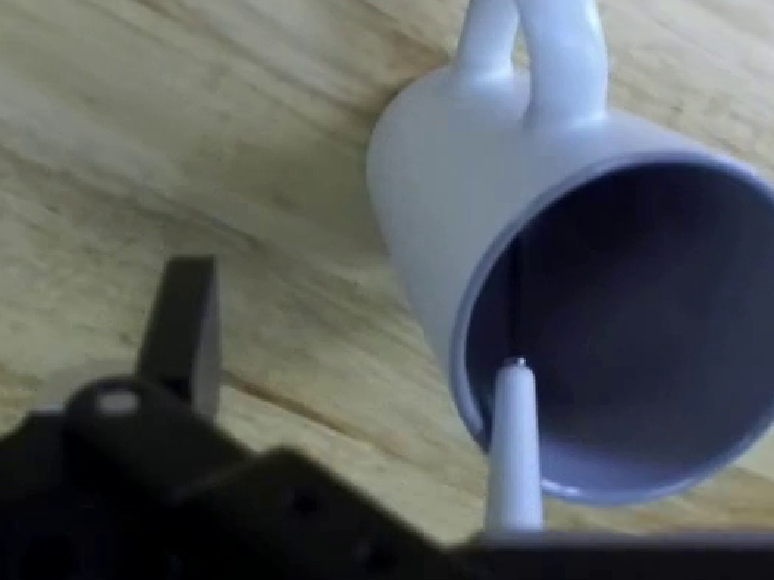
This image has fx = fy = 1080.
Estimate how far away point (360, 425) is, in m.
0.374
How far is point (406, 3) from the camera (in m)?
0.331
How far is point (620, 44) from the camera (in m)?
0.346
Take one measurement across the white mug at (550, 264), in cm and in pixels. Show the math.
Real span ≈ 6.8 cm
Edge pixels: (439, 363), (690, 140)
Apparent span = sqrt((690 - 439)^2 + (363 - 140)^2) = 336 px
